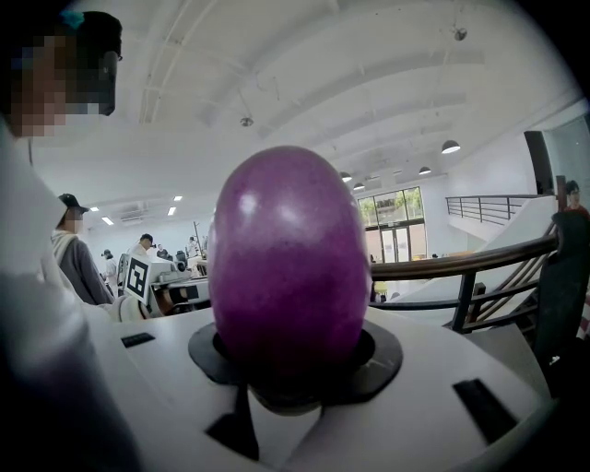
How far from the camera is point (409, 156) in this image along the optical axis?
4.71 metres

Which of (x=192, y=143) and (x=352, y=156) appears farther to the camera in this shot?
(x=352, y=156)

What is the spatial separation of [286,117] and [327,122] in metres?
1.22

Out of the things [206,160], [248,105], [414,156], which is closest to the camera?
[248,105]

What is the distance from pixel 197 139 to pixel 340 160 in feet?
16.66

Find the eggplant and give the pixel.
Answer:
(288, 268)

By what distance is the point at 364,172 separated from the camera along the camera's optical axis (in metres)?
6.13

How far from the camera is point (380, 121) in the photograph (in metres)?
3.23

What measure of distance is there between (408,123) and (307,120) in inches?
130.51

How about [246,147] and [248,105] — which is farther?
[246,147]

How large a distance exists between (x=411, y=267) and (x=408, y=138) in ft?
19.44

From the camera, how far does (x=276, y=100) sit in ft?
7.63

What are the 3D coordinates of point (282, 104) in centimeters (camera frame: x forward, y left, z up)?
(247.9, 31.9, 275.9)

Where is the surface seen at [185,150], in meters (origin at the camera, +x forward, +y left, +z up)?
(2.670, 2.786, 1.962)

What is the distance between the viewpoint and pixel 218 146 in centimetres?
299.9

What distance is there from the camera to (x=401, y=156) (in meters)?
4.88

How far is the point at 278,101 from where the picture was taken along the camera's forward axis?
2.38 metres

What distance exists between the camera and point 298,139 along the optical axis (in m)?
3.81
